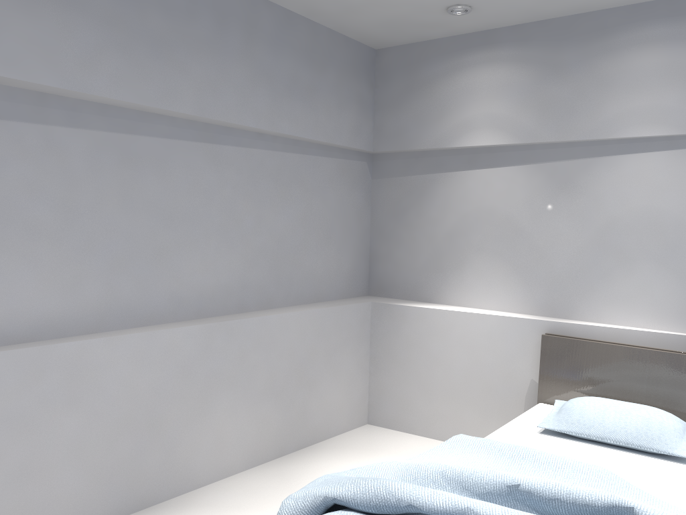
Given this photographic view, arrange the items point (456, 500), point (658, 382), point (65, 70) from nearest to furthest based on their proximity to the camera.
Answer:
point (456, 500) < point (65, 70) < point (658, 382)

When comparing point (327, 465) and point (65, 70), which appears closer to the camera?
point (65, 70)

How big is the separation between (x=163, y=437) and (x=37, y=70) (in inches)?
72.1

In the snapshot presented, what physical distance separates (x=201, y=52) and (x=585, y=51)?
7.33ft

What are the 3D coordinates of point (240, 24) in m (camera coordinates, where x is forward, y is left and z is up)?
(3.31, 0.57, 1.30)

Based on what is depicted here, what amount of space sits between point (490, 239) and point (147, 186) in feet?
7.32

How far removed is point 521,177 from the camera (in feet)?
12.7

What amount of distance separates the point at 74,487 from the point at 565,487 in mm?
2113

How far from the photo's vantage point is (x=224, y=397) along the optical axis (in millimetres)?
3333

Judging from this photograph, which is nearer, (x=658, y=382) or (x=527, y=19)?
(x=658, y=382)

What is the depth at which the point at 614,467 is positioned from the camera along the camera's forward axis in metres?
2.62

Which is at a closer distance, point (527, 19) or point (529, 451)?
point (529, 451)

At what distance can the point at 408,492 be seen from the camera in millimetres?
1968

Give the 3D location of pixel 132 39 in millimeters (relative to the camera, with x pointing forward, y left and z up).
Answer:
(2775, 981, 1015)

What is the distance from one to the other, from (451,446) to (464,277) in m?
1.67

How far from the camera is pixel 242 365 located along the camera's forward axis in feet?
11.2

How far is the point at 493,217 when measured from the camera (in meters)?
3.99

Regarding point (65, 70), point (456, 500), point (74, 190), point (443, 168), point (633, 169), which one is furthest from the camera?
point (443, 168)

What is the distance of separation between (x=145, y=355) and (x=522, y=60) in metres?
2.85

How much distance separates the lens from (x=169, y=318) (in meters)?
3.20

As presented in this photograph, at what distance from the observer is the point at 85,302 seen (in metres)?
2.82

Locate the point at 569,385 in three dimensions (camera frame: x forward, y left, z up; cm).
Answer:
(349, -133, -75)

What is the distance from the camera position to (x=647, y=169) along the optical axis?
341 cm
